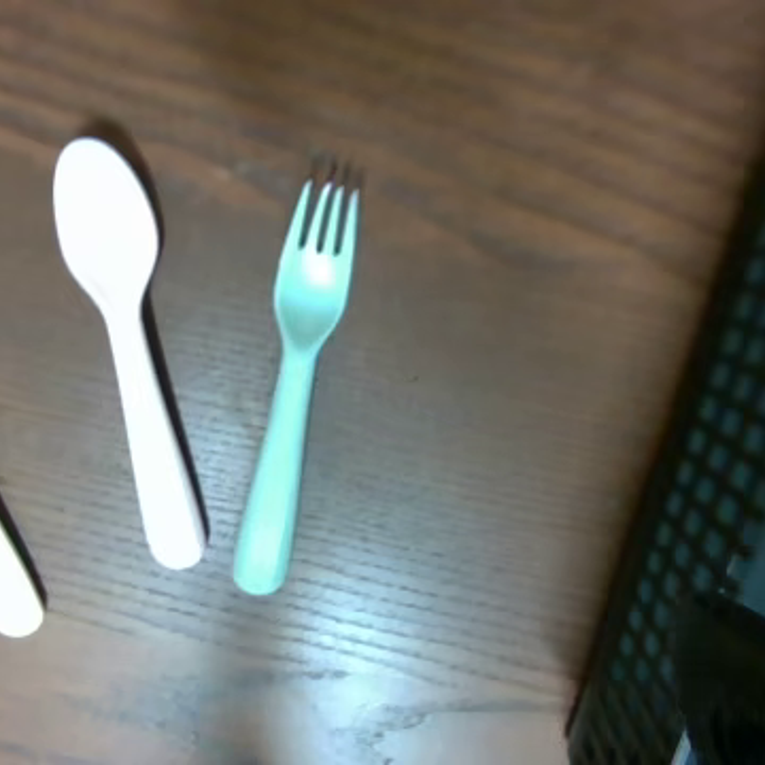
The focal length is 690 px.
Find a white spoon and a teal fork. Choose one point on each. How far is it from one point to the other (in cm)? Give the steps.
White spoon: pixel (103, 205), depth ≈ 22.8 cm
Teal fork: pixel (319, 245), depth ≈ 24.1 cm
Difference across the image ≈ 7.2 cm
Depth difference = 24.1 − 22.8 = 1.3 cm
Total distance = √(difference across the image² + depth difference²) = √(7.2² + 1.3²) = 7.3 cm
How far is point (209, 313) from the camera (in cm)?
24.9
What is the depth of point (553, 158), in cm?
23.6
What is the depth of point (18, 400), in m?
0.256
